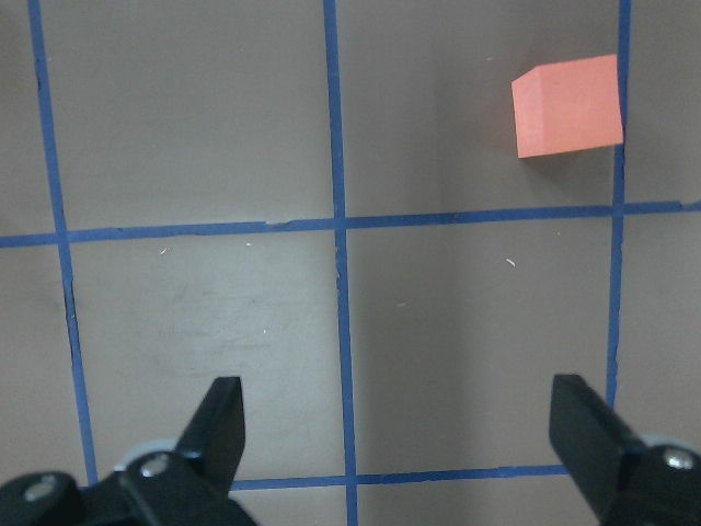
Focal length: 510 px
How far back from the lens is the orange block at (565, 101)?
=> about 37 cm
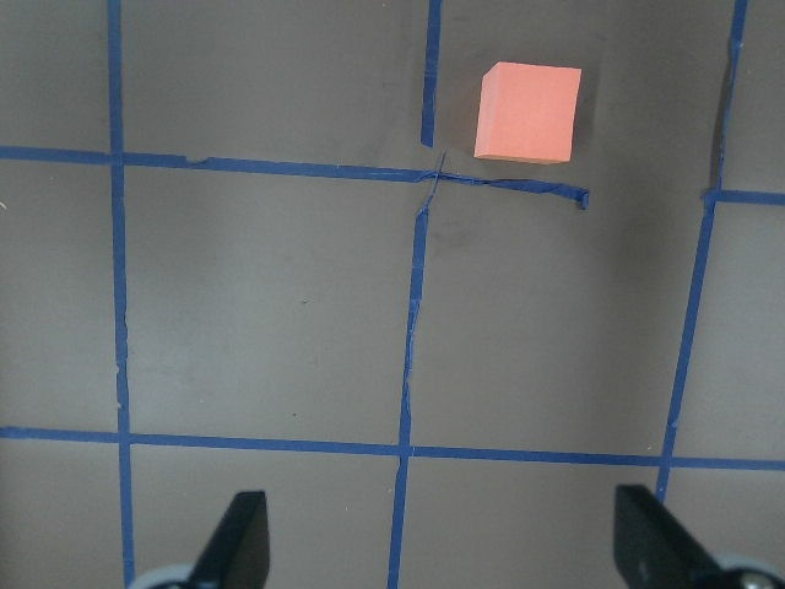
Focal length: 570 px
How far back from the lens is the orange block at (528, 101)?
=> about 39 cm
